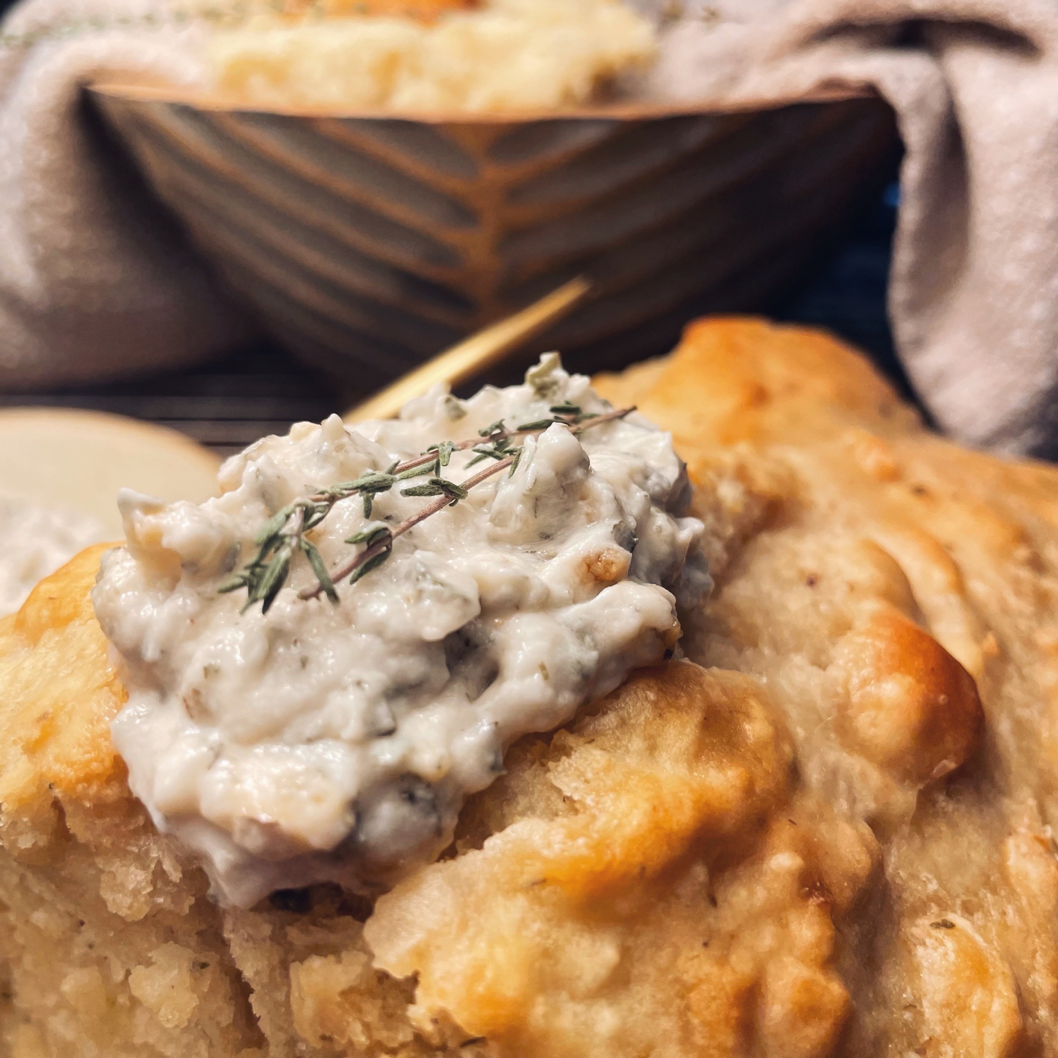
Tell me how far into the scene the fresh thyme sprig located at (379, 484) sits, measured from the camera.
1) 5 inches 2) 3 inches
Answer: 1) 5 inches
How far away from the viewer does the creamy mushroom spread located at (394, 642) sit?
1) 5 inches 2) 9 inches
Answer: 1) 5 inches
